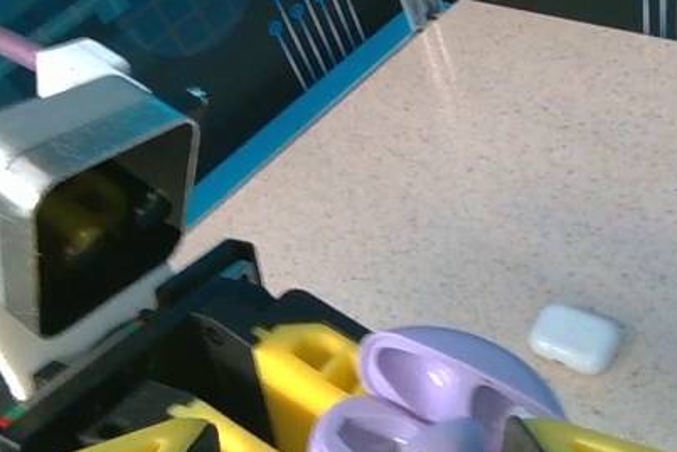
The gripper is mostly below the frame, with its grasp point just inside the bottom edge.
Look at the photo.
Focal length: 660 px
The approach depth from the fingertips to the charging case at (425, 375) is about 0.042 m.
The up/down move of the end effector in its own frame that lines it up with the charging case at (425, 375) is 0.022 m down.
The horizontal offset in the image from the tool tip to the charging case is 0.014 m right.
